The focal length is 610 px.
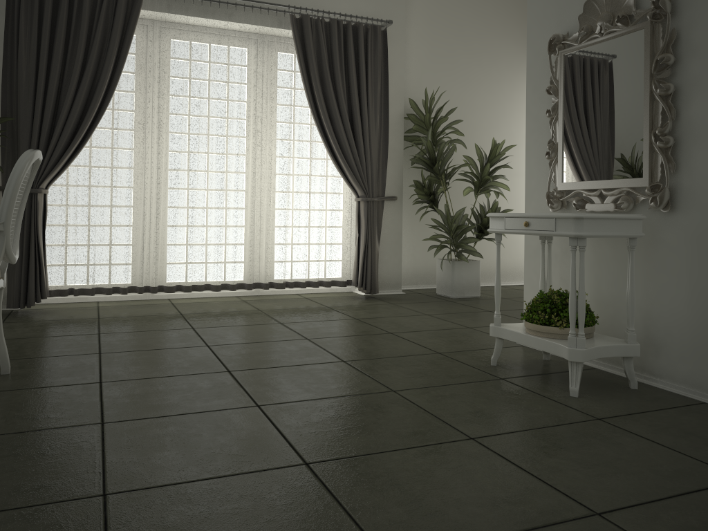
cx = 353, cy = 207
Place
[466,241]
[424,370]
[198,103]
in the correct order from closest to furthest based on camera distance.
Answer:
[424,370]
[198,103]
[466,241]

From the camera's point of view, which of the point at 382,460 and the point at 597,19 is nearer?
the point at 382,460

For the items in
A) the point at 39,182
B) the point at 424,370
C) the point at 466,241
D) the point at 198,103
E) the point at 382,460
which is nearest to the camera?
the point at 382,460

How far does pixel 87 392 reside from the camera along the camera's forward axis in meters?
2.63

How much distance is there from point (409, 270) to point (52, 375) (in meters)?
4.15

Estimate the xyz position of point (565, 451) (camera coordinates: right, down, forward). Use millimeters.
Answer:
(709, 817, 2043)

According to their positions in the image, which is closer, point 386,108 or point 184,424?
point 184,424

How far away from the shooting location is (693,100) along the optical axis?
2.73 m

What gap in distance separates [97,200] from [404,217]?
9.95 ft

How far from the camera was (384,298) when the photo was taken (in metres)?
5.75

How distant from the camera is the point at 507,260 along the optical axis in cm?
702

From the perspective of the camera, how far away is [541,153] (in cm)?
365

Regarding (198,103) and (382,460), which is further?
(198,103)

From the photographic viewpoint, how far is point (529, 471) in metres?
1.88

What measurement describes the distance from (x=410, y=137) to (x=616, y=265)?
3.44 metres

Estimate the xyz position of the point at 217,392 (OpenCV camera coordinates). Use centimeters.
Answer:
(-60, 80, 266)

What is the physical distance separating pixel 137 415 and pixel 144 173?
312 cm

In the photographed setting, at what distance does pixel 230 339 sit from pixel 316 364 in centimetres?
81

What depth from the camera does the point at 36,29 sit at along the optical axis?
4.66m

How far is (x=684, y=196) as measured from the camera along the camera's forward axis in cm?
277

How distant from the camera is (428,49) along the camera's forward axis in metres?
6.62

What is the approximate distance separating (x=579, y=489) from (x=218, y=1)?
15.9 feet

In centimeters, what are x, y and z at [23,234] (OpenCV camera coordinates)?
(-251, 20, 462)
